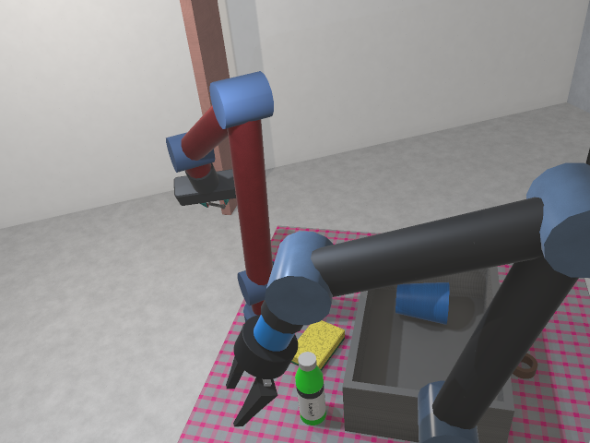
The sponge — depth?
approximately 1045 millimeters
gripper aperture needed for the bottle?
approximately 45 millimeters
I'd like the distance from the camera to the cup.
approximately 1051 millimeters
